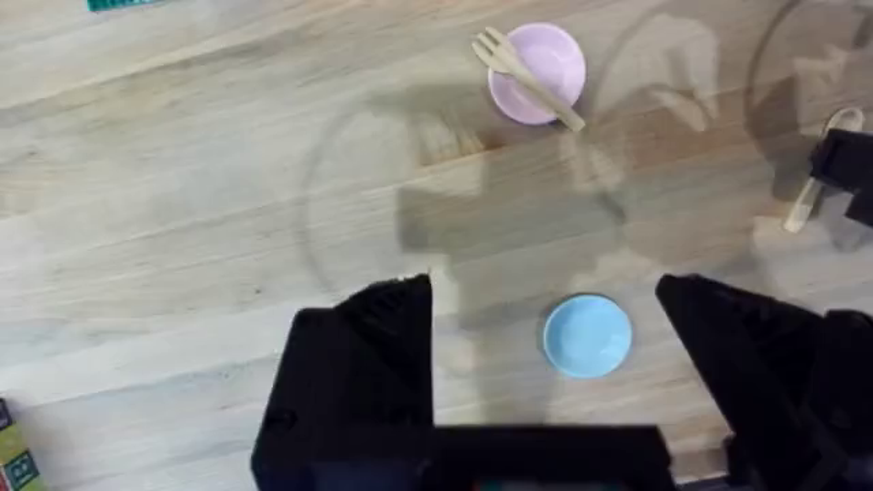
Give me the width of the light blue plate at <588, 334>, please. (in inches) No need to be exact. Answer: 3 in.
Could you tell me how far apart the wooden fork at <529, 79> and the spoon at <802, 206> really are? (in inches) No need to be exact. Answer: 10 in.
